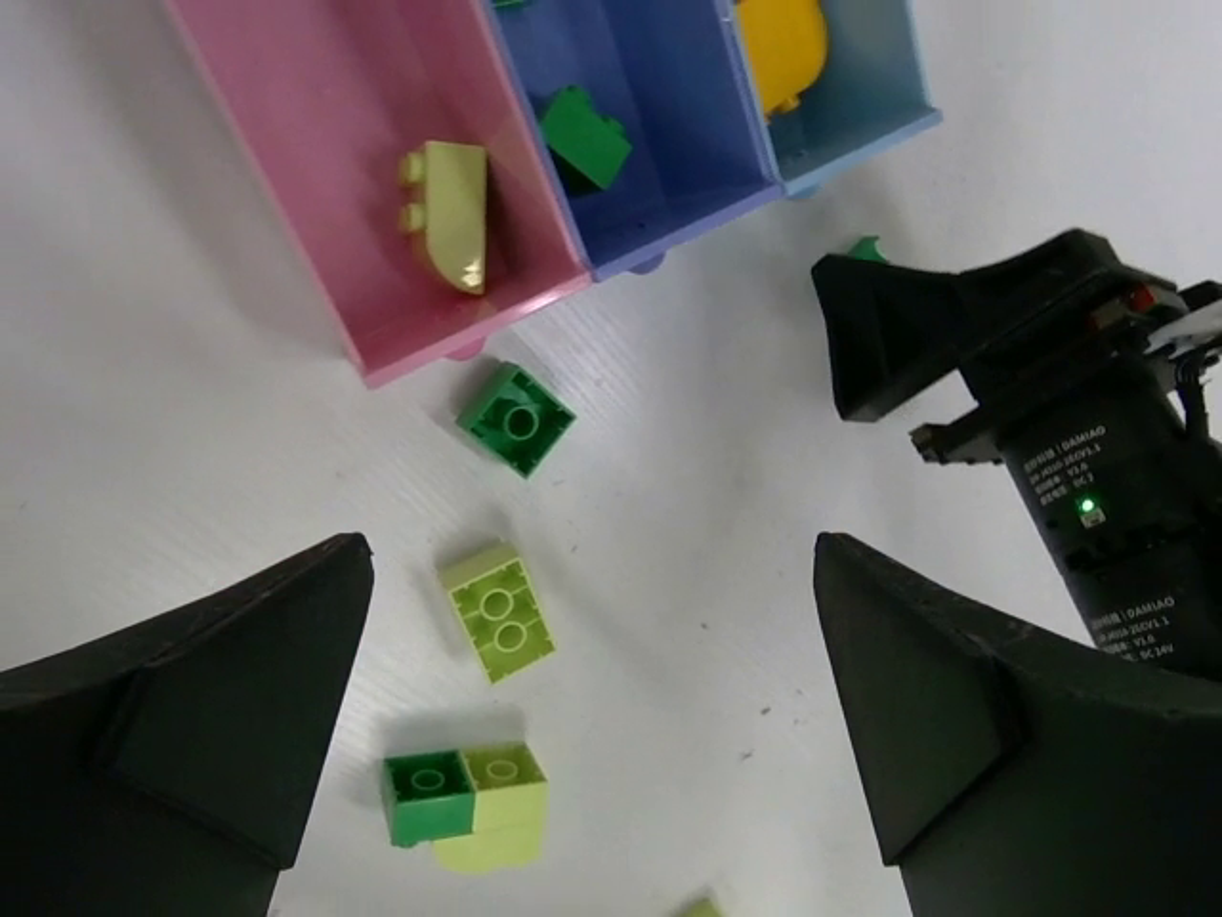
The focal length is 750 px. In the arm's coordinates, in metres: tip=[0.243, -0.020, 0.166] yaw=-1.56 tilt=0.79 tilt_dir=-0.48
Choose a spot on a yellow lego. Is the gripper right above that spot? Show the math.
Yellow lego: at (447, 172)
Where the gripper would land: (426, 434)
Gap right in the image ≈ 0.004 m
Gap up in the image ≈ 0.090 m
Image right, in the arm's axes = (cos(yaw), sin(yaw)) = (cos(-1.56), sin(-1.56)) = (0.011, -1.000)
Image up, in the arm's axes = (-sin(yaw), cos(yaw)) = (1.000, 0.011)
Move = gap right × image right + gap up × image up = 0.004 × (0.011, -1.000) + 0.090 × (1.000, 0.011) = (0.090, -0.003) m
New position = tip + move = (0.243, -0.020) + (0.090, -0.003) = (0.333, -0.023) m
Length of the move = √(0.090² + (-0.003)²) = 0.090 m
Lined up (within 0.02 m)? 0.090 ≥ 0.02, so no
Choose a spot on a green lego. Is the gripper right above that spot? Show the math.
Green lego: at (516, 419)
Where the gripper would land: (426, 434)
Gap right in the image ≈ 0.031 m
Gap up in the image ≈ 0.006 m
Image right, in the arm's axes = (cos(yaw), sin(yaw)) = (cos(-1.56), sin(-1.56)) = (0.011, -1.000)
Image up, in the arm's axes = (-sin(yaw), cos(yaw)) = (1.000, 0.011)
Move = gap right × image right + gap up × image up = 0.031 × (0.011, -1.000) + 0.006 × (1.000, 0.011) = (0.006, -0.031) m
New position = tip + move = (0.243, -0.020) + (0.006, -0.031) = (0.249, -0.051) m
Length of the move = √(0.006² + (-0.031)²) = 0.032 m
Lined up (within 0.02 m)? 0.032 ≥ 0.02, so no
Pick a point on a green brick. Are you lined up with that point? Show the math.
Green brick: at (426, 788)
Where the gripper would land: (426, 434)
Gap right in the image ≈ -0.014 m
Gap up in the image ≈ -0.141 m
Image right, in the arm's axes = (cos(yaw), sin(yaw)) = (cos(-1.56), sin(-1.56)) = (0.011, -1.000)
Image up, in the arm's axes = (-sin(yaw), cos(yaw)) = (1.000, 0.011)
Move = gap right × image right + gap up × image up = -0.014 × (0.011, -1.000) + (-0.141) × (1.000, 0.011) = (-0.141, 0.012) m
New position = tip + move = (0.243, -0.020) + (-0.141, 0.012) = (0.102, -0.008) m
Length of the move = √((-0.141)² + 0.012²) = 0.142 m
Lined up (within 0.02 m)? 0.142 ≥ 0.02, so no
